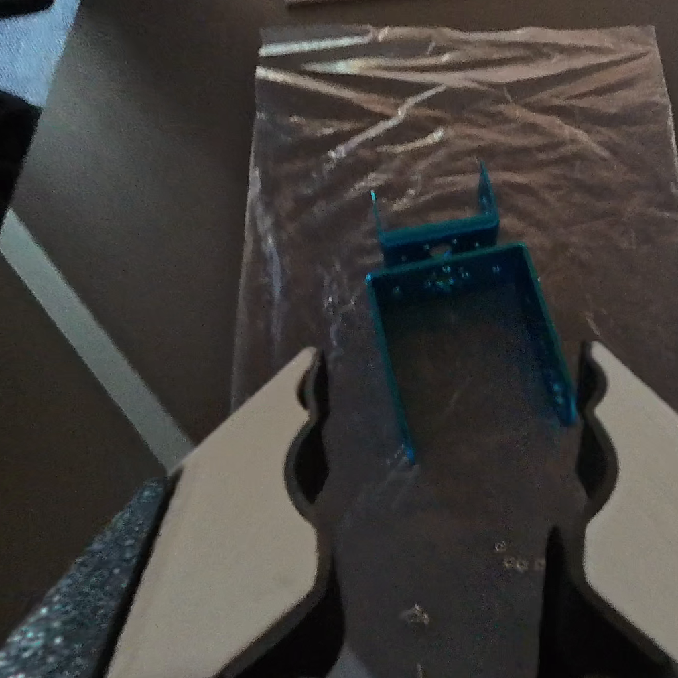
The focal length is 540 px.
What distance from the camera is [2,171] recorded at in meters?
0.435

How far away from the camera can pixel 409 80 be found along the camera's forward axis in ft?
0.810

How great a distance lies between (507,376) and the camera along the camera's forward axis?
0.188 m

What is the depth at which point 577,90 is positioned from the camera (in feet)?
0.755

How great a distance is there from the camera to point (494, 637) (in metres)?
0.156

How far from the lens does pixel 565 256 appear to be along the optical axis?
202 mm

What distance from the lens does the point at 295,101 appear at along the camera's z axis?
0.253 meters

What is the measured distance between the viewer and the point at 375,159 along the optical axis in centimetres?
23.4

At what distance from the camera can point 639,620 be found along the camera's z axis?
57 millimetres
